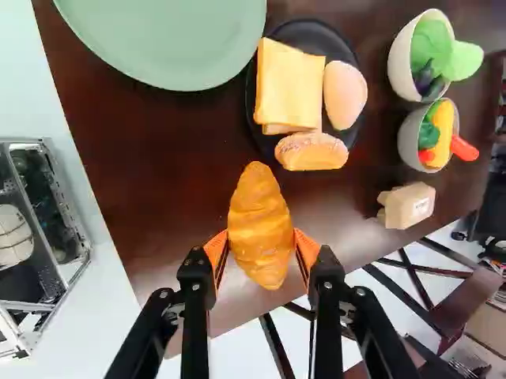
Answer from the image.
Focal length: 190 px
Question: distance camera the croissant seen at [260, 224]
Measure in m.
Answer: Around 0.167 m

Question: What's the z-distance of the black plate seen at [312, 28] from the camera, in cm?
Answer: Around 30.3 cm

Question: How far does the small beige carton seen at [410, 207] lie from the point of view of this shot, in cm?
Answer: Around 44.0 cm

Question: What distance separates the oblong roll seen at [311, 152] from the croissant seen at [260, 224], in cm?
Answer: Around 18.8 cm

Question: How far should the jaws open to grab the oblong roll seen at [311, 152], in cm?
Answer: Around 6.1 cm

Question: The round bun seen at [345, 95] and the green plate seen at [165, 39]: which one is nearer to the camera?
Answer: The green plate

